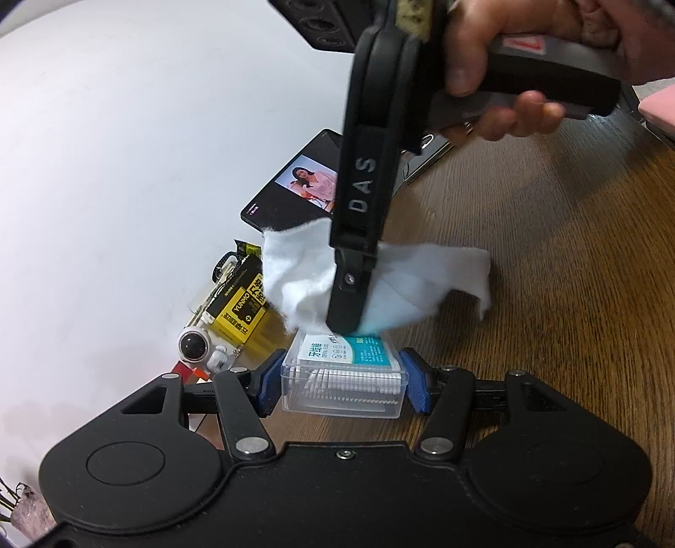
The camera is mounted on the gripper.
Compare the depth of the dark tablet at column 291, row 189 and the spot at column 264, row 387; which is closer to the camera?
Answer: the spot at column 264, row 387
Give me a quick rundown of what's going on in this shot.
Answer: A black gripper with blue pads has a small clear plastic box between its jaws, over a wood-grain surface. A second black tool marked DAS, held by a person's hand, comes in from above next to a white cloth or tissue. Behind them are a yellow and black box and a dark device with a picture of a woman on its screen.
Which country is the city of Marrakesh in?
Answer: Marrakesh is in Morocco.
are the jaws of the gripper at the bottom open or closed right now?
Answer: Closed on a clear plastic box
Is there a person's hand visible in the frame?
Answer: Yes, at the upper right
Quick check: how far is the dark tablet at column 291, row 189 from the wipe at column 404, row 282?
Answer: 50.7 centimeters
Depth to the yellow box at column 240, row 307, please.
Answer: 67.8 centimeters
